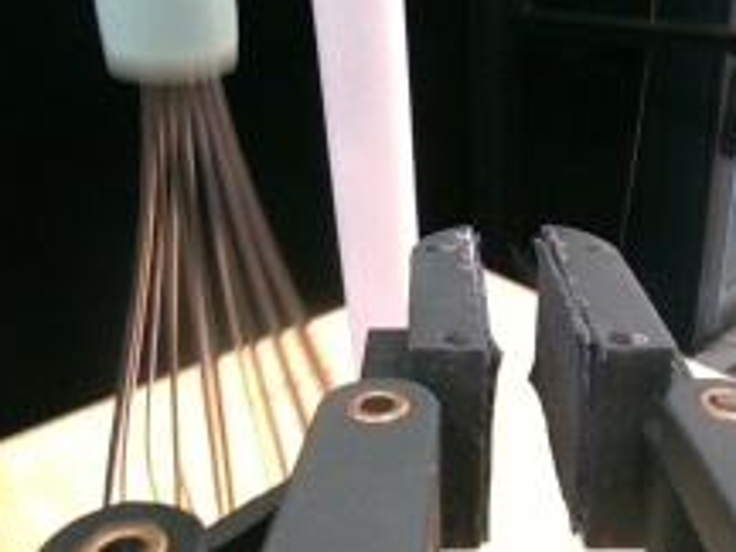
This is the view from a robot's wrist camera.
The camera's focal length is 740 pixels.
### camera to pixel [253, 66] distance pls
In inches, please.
It's 49.7 inches away.

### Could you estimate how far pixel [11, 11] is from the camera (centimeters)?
Looks like 106.9 centimeters.

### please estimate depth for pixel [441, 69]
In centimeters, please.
About 140.4 centimeters.

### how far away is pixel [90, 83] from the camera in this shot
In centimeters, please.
About 115.3 centimeters from the camera.

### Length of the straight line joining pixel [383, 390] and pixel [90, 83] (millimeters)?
Roughly 1190 millimeters.

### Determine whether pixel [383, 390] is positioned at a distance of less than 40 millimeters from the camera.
No.

